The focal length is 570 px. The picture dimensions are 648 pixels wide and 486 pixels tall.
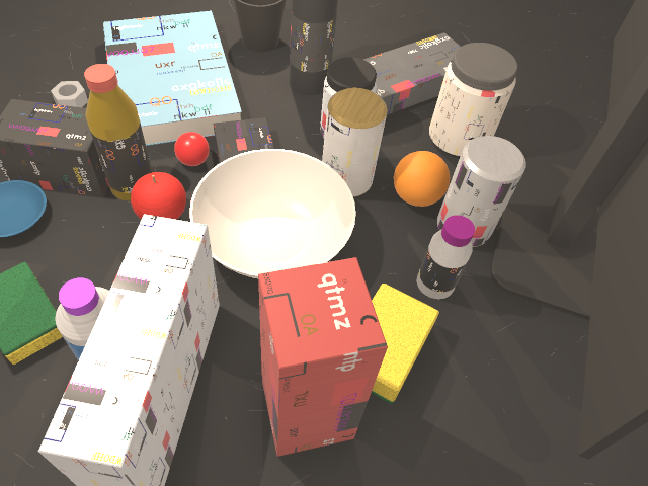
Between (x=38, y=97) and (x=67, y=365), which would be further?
(x=38, y=97)

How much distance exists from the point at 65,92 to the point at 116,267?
305 mm

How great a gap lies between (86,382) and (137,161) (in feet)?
1.014

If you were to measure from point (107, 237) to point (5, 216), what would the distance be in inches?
4.85

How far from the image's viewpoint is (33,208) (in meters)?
0.661

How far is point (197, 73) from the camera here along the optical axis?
0.780 m

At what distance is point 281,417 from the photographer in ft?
1.438

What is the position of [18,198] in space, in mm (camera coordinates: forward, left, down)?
(667, 363, -52)

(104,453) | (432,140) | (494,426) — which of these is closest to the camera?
(104,453)

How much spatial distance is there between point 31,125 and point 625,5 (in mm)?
984

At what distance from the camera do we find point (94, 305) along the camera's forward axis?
0.483m

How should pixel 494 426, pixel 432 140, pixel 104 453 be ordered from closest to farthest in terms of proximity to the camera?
pixel 104 453 < pixel 494 426 < pixel 432 140

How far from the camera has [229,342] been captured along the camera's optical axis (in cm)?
58.4

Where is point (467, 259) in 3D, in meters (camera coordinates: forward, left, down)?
(0.581, -0.144, 0.017)

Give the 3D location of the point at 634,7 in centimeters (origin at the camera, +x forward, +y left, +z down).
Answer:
(75.0, -40.0, -30.4)

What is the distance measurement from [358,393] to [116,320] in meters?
0.194

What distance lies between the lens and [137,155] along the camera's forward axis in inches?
25.04

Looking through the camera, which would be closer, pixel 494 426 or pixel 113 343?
pixel 113 343

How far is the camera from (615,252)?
1.720 ft

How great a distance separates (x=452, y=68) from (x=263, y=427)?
0.467 m

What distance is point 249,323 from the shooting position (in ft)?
1.963

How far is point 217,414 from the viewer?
0.539 metres
